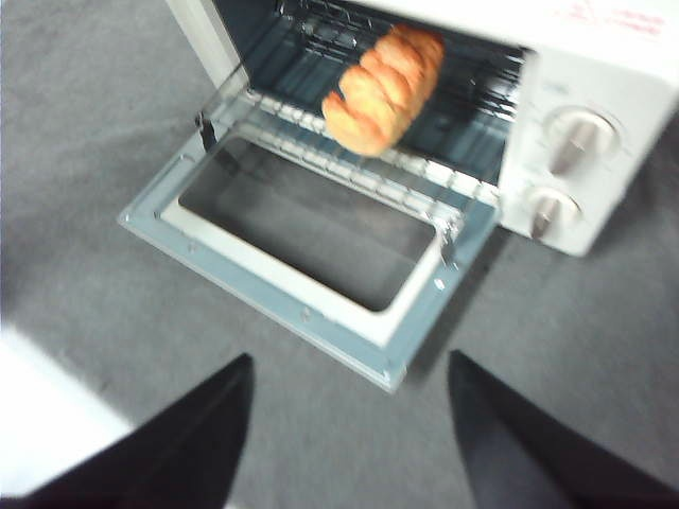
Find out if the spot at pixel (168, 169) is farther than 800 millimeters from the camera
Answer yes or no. no
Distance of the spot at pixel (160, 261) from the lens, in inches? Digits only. 17.8
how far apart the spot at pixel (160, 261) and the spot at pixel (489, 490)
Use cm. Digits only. 41.5
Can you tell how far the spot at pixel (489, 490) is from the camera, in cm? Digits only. 9.3
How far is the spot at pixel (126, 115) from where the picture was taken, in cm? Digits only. 54.7
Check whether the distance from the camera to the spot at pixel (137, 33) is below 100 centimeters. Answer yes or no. yes
